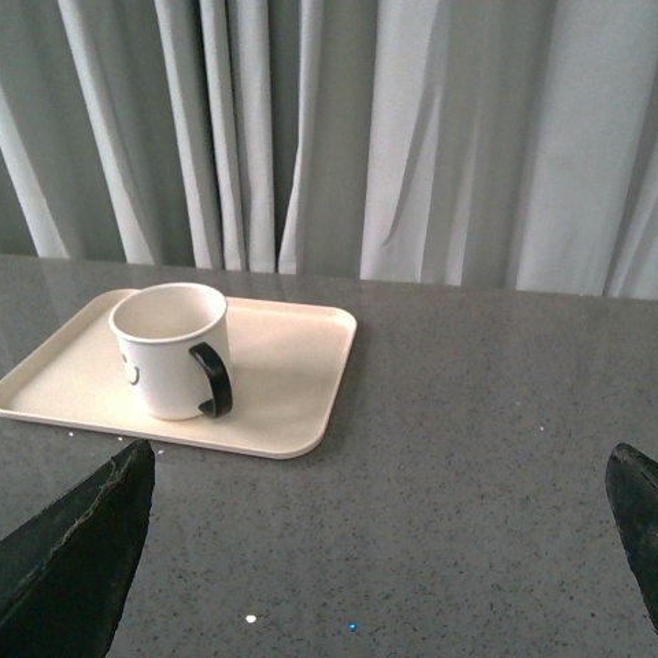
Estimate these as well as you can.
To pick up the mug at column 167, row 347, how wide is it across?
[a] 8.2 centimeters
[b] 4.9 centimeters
a
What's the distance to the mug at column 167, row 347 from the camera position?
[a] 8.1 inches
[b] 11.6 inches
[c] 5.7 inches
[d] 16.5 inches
d
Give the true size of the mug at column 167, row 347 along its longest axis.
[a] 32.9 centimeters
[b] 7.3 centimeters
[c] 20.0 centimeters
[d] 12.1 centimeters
d
